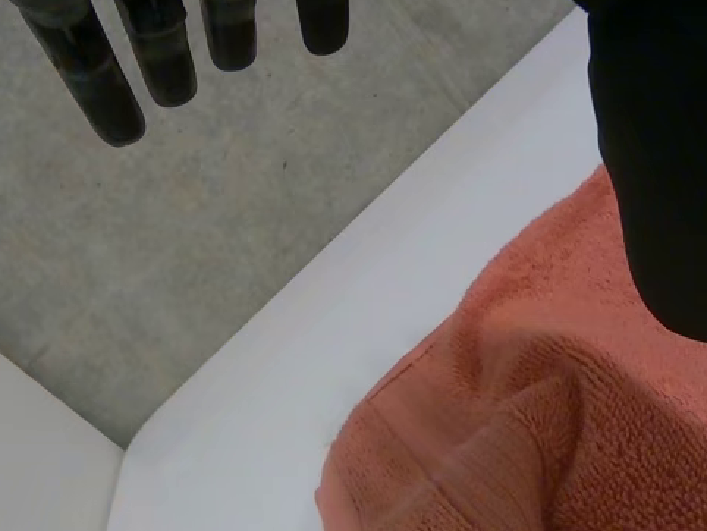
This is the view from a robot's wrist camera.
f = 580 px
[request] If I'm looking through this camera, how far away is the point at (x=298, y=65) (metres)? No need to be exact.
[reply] approximately 0.63 m
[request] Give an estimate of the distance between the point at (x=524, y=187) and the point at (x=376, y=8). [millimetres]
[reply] approximately 328 mm
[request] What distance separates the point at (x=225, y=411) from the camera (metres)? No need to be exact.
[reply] approximately 0.50 m
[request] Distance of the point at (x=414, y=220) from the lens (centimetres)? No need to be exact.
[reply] approximately 53 cm
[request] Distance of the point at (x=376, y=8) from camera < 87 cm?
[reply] yes
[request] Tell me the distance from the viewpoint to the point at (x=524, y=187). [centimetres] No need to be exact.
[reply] approximately 43 cm
